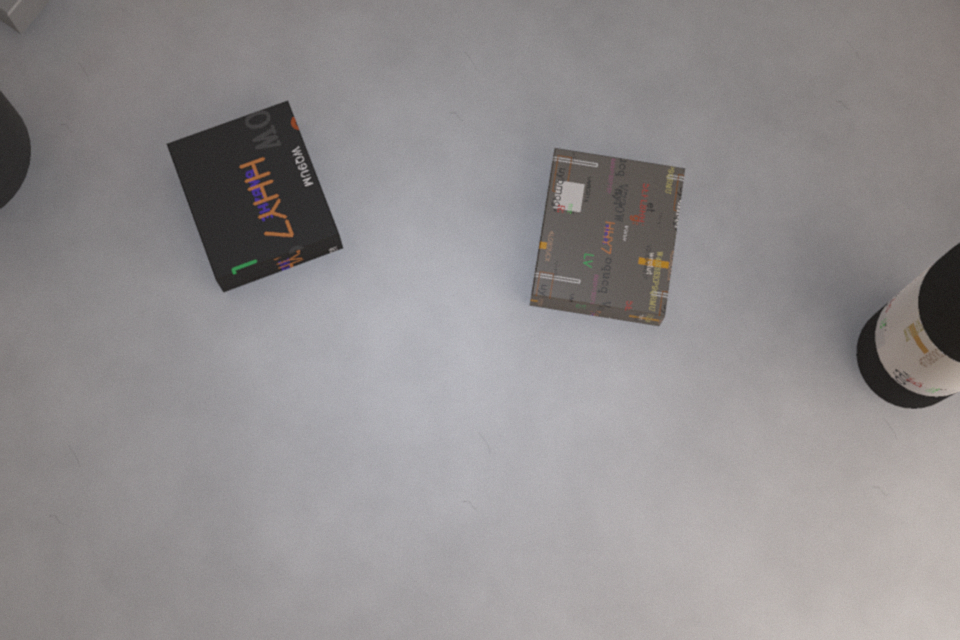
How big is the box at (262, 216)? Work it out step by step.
Physical size ≈ 8.8 cm
Edges: (228, 121), (282, 270)
Apparent size = √((282 − 228)² + (270 − 121)²) = 158 px
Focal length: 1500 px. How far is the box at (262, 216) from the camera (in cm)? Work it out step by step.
Distance from the camera = focal length × physical size ÷ apparent size = 1500 × 8.8 ÷ 158 = 83.5 cm
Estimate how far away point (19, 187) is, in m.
0.846
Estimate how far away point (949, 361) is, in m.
0.718
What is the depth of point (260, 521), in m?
0.807
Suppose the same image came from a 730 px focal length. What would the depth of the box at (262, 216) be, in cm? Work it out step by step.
Distance from the camera = focal length × physical size ÷ apparent size = 730 × 8.8 ÷ 158 = 40.7 cm
